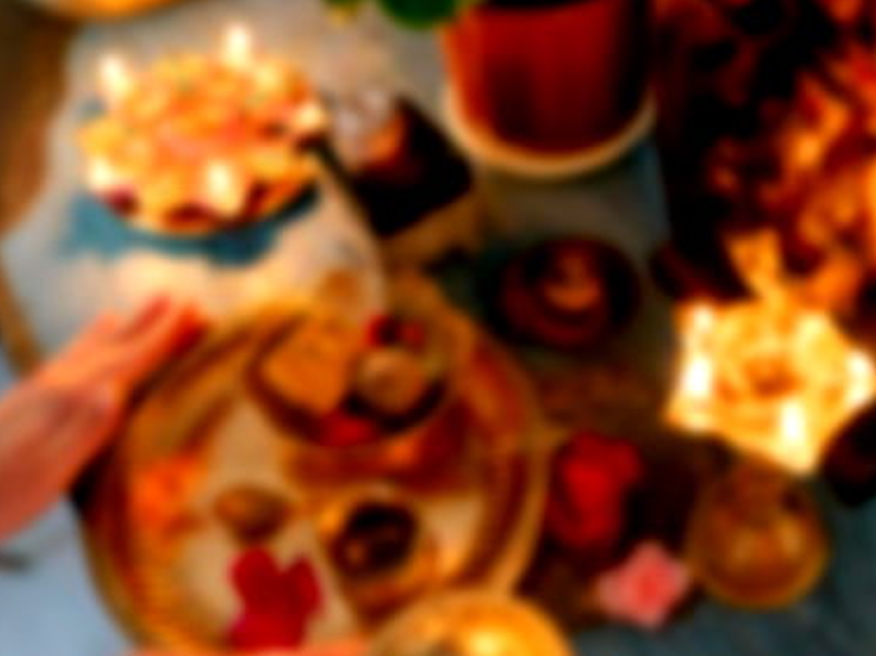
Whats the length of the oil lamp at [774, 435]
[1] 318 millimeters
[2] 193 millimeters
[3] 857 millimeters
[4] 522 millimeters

2

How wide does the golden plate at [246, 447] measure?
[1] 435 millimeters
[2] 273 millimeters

2

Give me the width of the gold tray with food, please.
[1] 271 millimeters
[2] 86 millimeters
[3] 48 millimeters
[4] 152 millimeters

1

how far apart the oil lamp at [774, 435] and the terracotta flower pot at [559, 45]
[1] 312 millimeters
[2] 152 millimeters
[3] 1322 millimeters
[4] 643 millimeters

1

